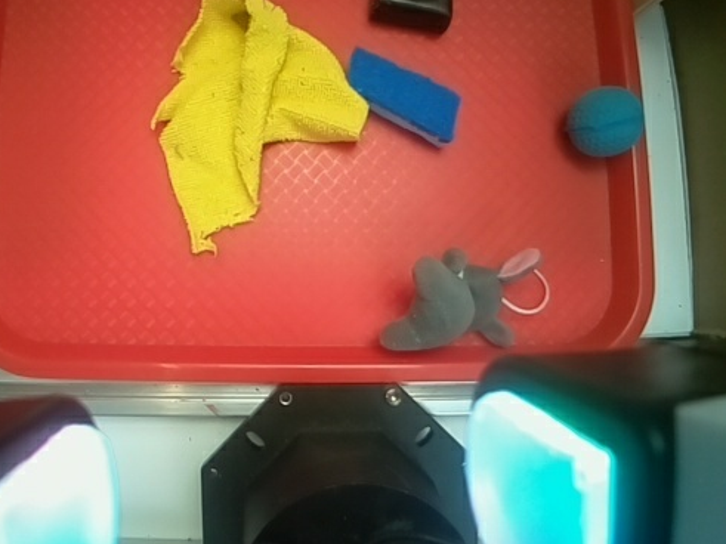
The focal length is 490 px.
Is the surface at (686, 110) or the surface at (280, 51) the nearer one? surface at (280, 51)
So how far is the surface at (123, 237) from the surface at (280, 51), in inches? 5.5
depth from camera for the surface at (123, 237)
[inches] 10.8
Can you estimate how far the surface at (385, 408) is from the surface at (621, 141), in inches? 8.0
